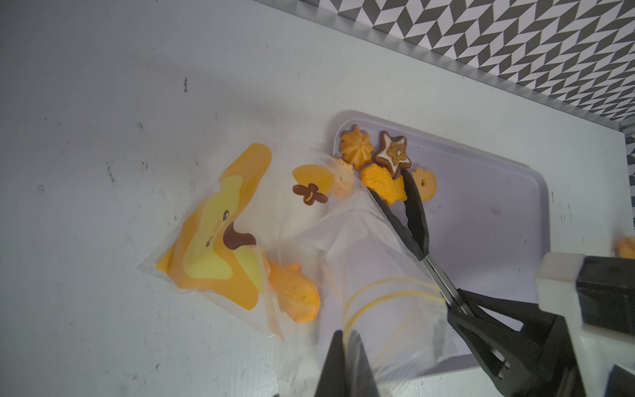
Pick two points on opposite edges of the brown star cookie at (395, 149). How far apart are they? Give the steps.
Actual size ≈ 4.8 cm
Edge pixels: (388, 171), (400, 136)
Apparent size = √((400 − 388)² + (171 − 136)²) = 37 px
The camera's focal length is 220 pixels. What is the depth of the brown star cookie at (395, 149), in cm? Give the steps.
Depth = focal length × actual size / apparent size = 220 × 4.8 / 37 = 28.5 cm
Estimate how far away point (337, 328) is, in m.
0.205
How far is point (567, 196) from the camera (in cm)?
43.2
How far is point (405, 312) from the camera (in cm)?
8.7
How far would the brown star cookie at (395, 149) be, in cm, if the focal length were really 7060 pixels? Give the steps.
Depth = focal length × actual size / apparent size = 7060 × 4.8 / 37 = 915.9 cm
